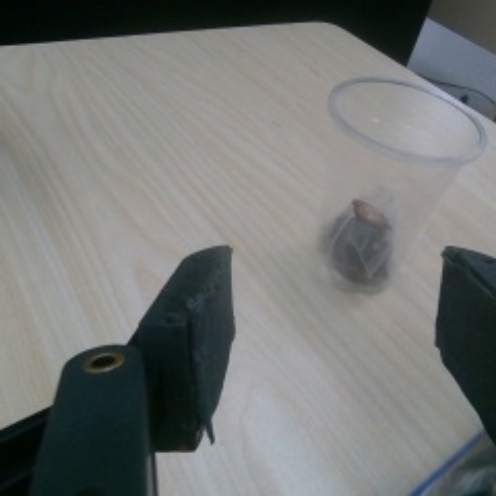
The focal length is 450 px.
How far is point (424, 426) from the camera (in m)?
0.20
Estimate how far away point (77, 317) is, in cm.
20.8
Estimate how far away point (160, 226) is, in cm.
25.6
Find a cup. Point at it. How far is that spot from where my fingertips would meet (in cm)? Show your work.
Where the fingertips would meet: pixel (330, 274), depth ≈ 11.2 cm
Cup: pixel (416, 135), depth ≈ 22.7 cm
Ahead = object depth − fingertip depth = 22.7 − 11.2 = 11.5 cm
Right of the fingertips ≈ 5.3 cm
Down from the fingertips ≈ -6.3 cm
Distance = √(ahead² + right² + down²) = √(11.5² + 5.3² + (-6.3)²) = 14.1 cm
